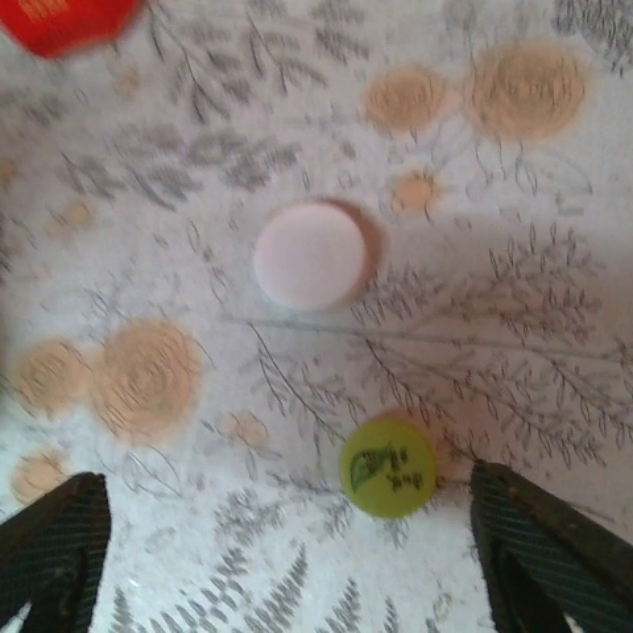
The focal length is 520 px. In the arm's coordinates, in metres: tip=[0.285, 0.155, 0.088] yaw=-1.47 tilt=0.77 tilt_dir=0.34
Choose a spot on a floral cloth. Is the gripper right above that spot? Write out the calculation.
Floral cloth: pixel (96, 190)
Going straight down, the gripper lands at: (337, 482)
Gap right in the image ≈ -0.097 m
Gap up in the image ≈ 0.117 m
Image right, in the arm's axes = (cos(yaw), sin(yaw)) = (cos(-1.47), sin(-1.47)) = (0.101, -0.995)
Image up, in the arm's axes = (-sin(yaw), cos(yaw)) = (0.995, 0.101)
Move = gap right × image right + gap up × image up = -0.097 × (0.101, -0.995) + 0.117 × (0.995, 0.101) = (0.107, 0.108) m
Goal = tip + move = (0.285, 0.155) + (0.107, 0.108) = (0.392, 0.263) m
Distance to move = √(0.107² + 0.108²) = 0.152 m
Lined up (within 0.02 m)? 0.152 ≥ 0.02, so no
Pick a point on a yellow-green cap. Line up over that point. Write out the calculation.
Yellow-green cap: pixel (387, 462)
Going straight down, the gripper lands at: (337, 482)
Gap right in the image ≈ 0.016 m
Gap up in the image ≈ 0.006 m
Image right, in the arm's axes = (cos(yaw), sin(yaw)) = (cos(-1.47), sin(-1.47)) = (0.101, -0.995)
Image up, in the arm's axes = (-sin(yaw), cos(yaw)) = (0.995, 0.101)
Move = gap right × image right + gap up × image up = 0.016 × (0.101, -0.995) + 0.006 × (0.995, 0.101) = (0.008, -0.015) m
Goal = tip + move = (0.285, 0.155) + (0.008, -0.015) = (0.293, 0.140) m
Distance to move = √(0.008² + (-0.015)²) = 0.017 m
Lined up to begin with (within 0.02 m)? 0.017 < 0.02, so yes
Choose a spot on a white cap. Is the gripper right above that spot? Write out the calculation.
White cap: pixel (310, 253)
Going straight down, the gripper lands at: (337, 482)
Gap right in the image ≈ -0.005 m
Gap up in the image ≈ 0.075 m
Image right, in the arm's axes = (cos(yaw), sin(yaw)) = (cos(-1.47), sin(-1.47)) = (0.101, -0.995)
Image up, in the arm's axes = (-sin(yaw), cos(yaw)) = (0.995, 0.101)
Move = gap right × image right + gap up × image up = -0.005 × (0.101, -0.995) + 0.075 × (0.995, 0.101) = (0.074, 0.013) m
Goal = tip + move = (0.285, 0.155) + (0.074, 0.013) = (0.359, 0.168) m
Distance to move = √(0.074² + 0.013²) = 0.075 m
Lined up (within 0.02 m)? 0.075 ≥ 0.02, so no
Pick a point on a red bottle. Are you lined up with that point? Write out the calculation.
Red bottle: pixel (53, 27)
Going straight down, the gripper lands at: (337, 482)
Gap right in the image ≈ -0.107 m
Gap up in the image ≈ 0.181 m
Image right, in the arm's axes = (cos(yaw), sin(yaw)) = (cos(-1.47), sin(-1.47)) = (0.101, -0.995)
Image up, in the arm's axes = (-sin(yaw), cos(yaw)) = (0.995, 0.101)
Move = gap right × image right + gap up × image up = -0.107 × (0.101, -0.995) + 0.181 × (0.995, 0.101) = (0.169, 0.125) m
Goal = tip + move = (0.285, 0.155) + (0.169, 0.125) = (0.454, 0.280) m
Distance to move = √(0.169² + 0.125²) = 0.210 m
Lined up (within 0.02 m)? 0.210 ≥ 0.02, so no
